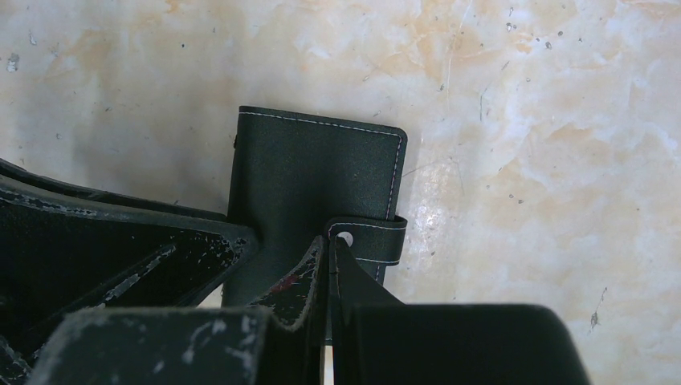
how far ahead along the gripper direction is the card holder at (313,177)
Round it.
about 3 centimetres
